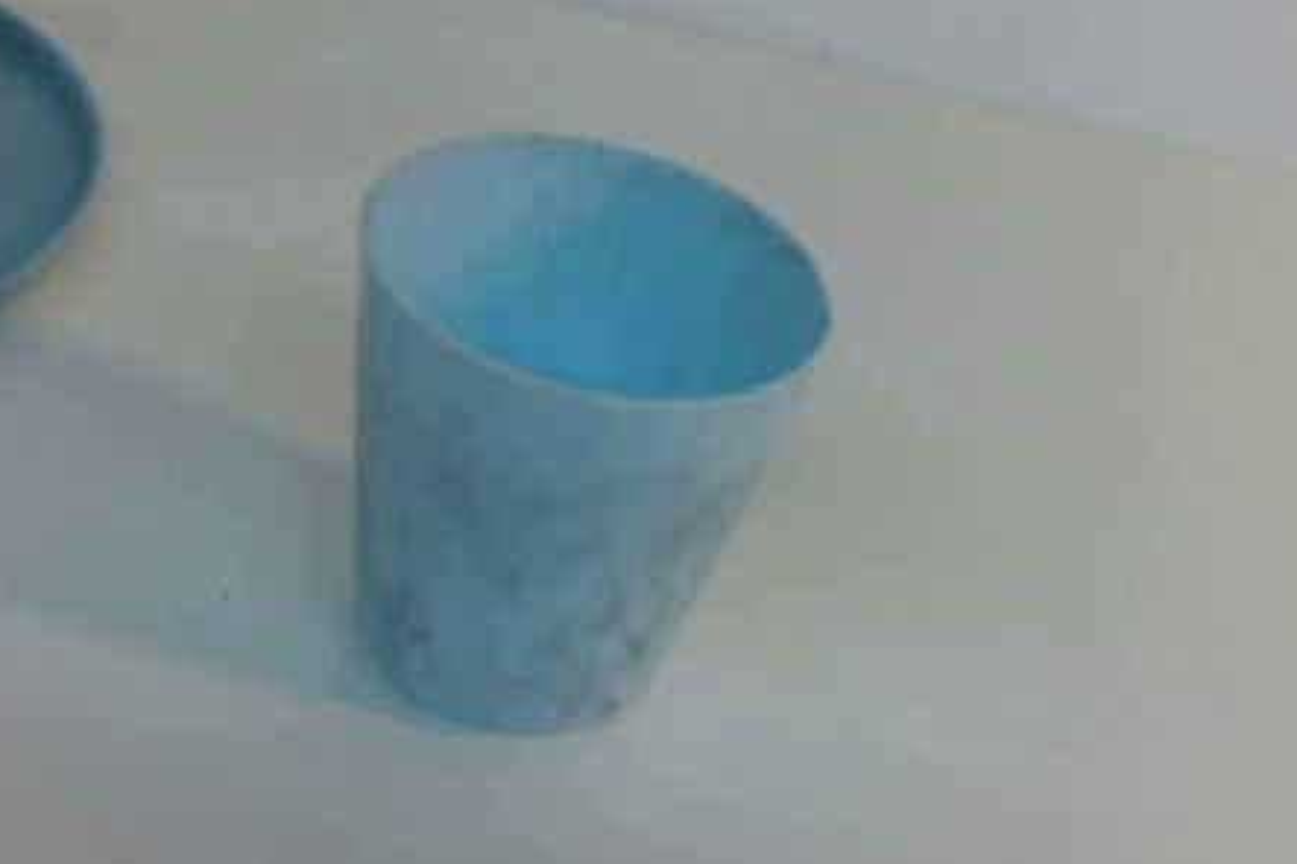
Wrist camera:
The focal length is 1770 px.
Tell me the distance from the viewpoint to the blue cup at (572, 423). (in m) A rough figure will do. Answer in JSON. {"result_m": 0.26}
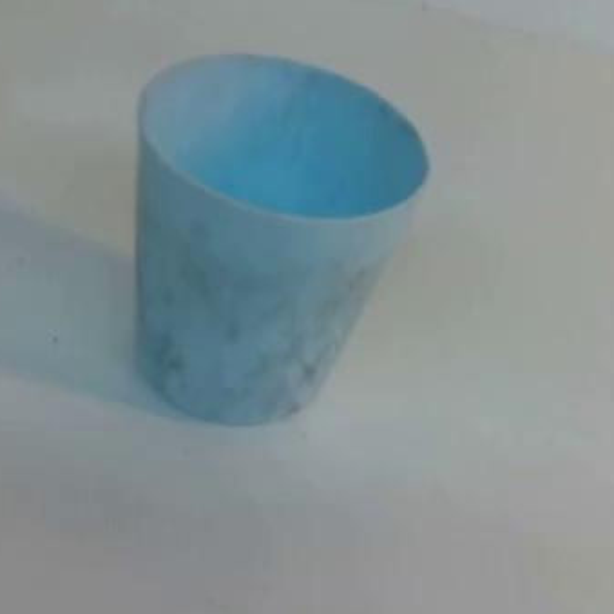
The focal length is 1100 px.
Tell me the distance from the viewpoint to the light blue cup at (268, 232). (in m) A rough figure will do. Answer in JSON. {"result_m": 0.26}
